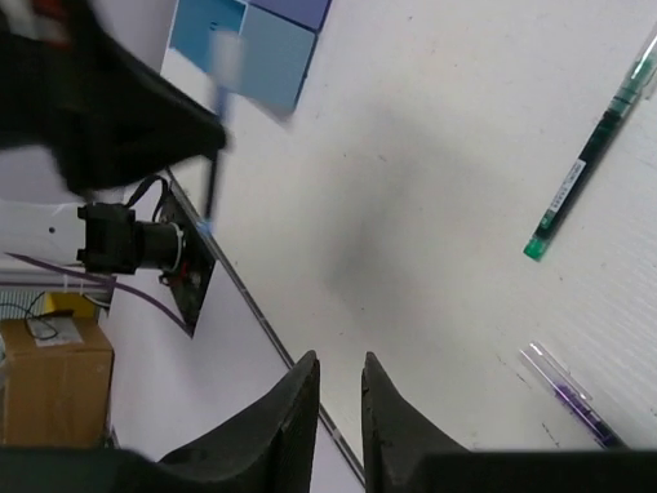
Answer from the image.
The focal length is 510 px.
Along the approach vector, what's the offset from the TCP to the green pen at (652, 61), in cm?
17.1 centimeters.
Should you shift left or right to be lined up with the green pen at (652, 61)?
Right.
